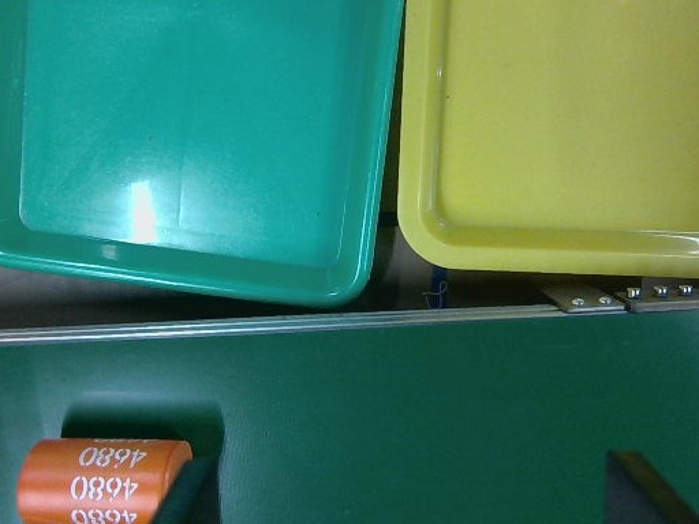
### Could you estimate how far the point at [601, 152] is from the camera in millimeters?
389 mm

### Find the real distance, not the image one, between the point at [601, 152] and the point at [343, 137]. Use millimeters.
160 mm

### Now find how far the point at [301, 79] is from the point at [217, 193]. Use millimeters.
88 mm

### In three-dimensional space, how far apart are the point at [152, 246] and the point at [500, 337] in millimeters?
225 mm

### In terms of depth, which comes first from the camera: the point at [217, 193] or the point at [500, 337]?
the point at [500, 337]

### Depth of the point at [301, 79] from the viewer in millimeters?
389 mm

### What's the range from the camera to the point at [343, 137] in millimeters?
391 mm

### Is the point at [639, 7] nearer than 800 mm to the camera or not? Yes or no?
yes

